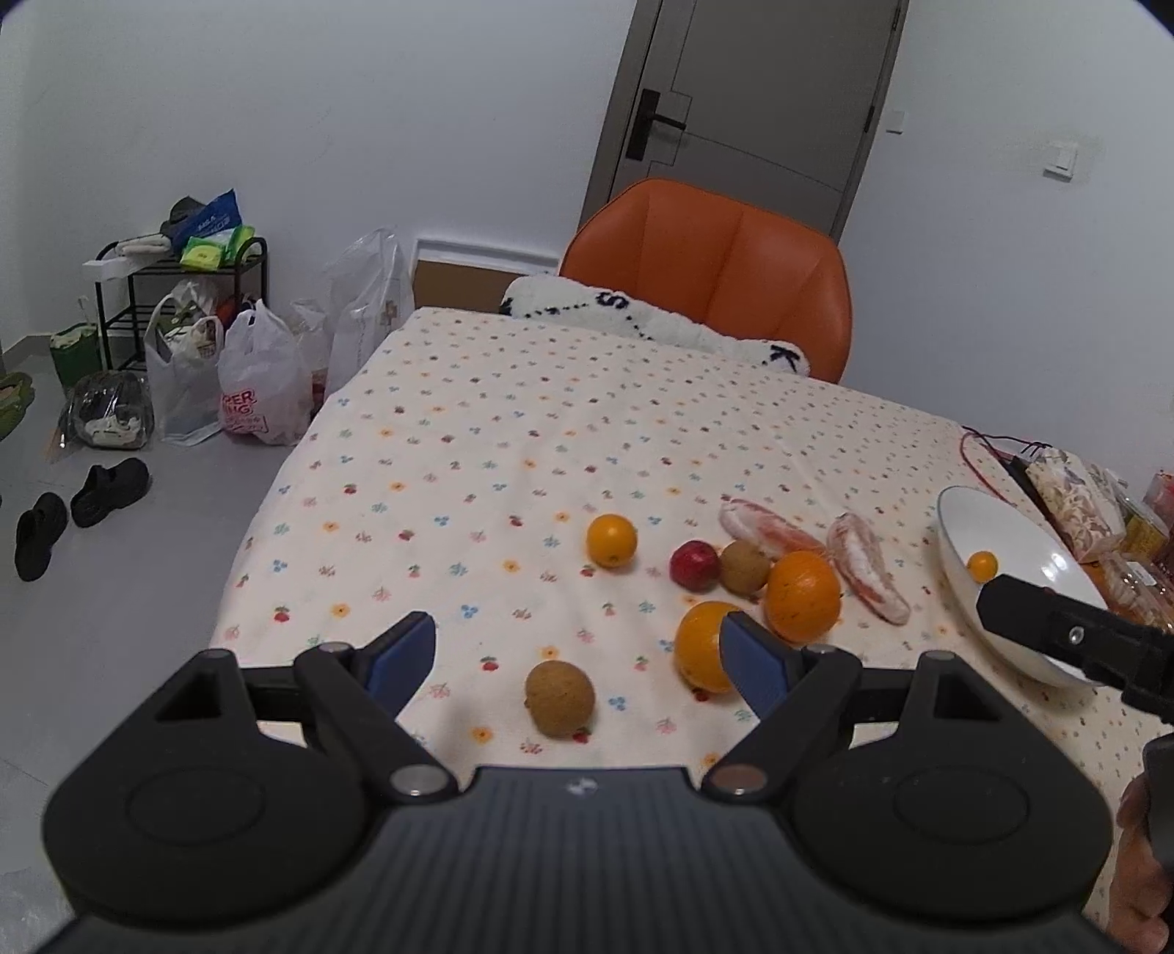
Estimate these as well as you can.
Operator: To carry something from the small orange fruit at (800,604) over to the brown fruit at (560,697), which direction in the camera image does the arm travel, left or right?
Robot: Left.
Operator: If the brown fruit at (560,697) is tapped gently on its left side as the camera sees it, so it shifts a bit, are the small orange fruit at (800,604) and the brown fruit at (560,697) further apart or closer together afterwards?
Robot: Closer together.
